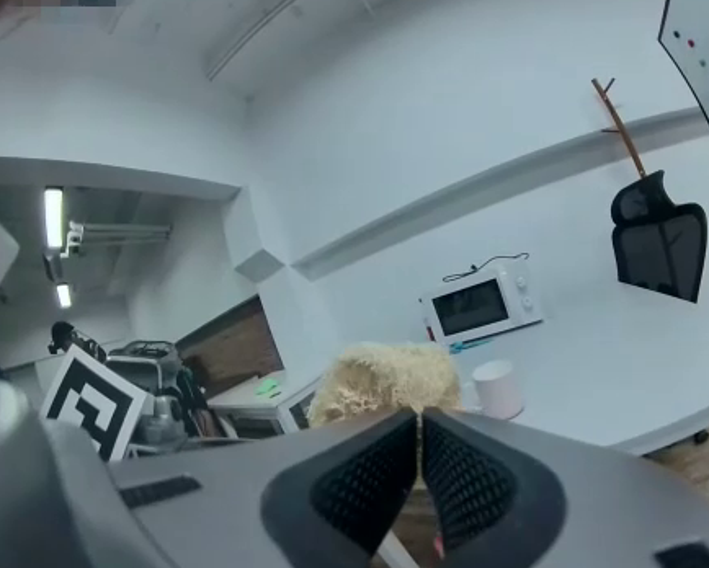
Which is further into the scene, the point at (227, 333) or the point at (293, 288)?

the point at (227, 333)

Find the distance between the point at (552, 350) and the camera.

approximately 0.48 meters

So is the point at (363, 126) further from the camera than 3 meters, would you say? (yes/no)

no

